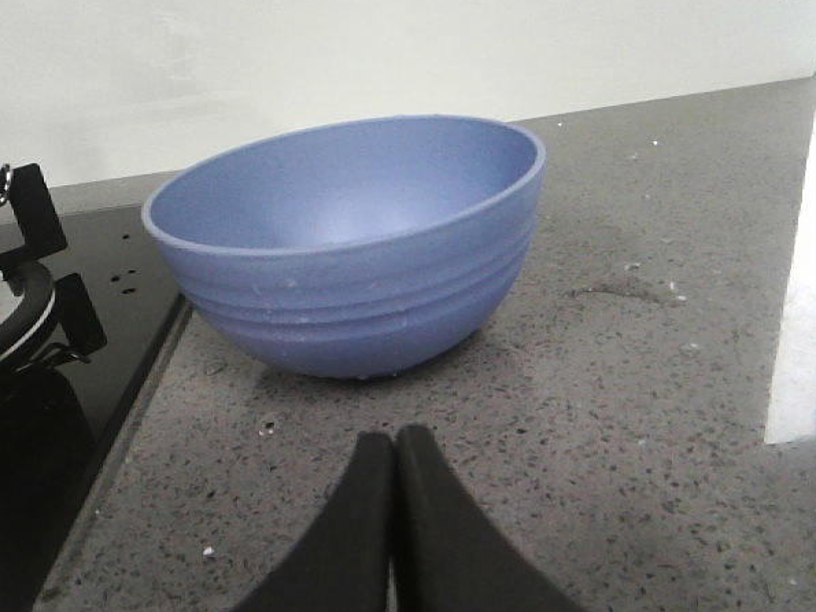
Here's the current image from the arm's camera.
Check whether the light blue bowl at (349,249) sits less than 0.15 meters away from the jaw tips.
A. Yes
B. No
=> A.
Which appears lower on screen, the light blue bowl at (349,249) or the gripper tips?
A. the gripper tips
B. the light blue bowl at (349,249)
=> A.
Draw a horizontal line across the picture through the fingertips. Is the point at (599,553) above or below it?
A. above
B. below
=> B.
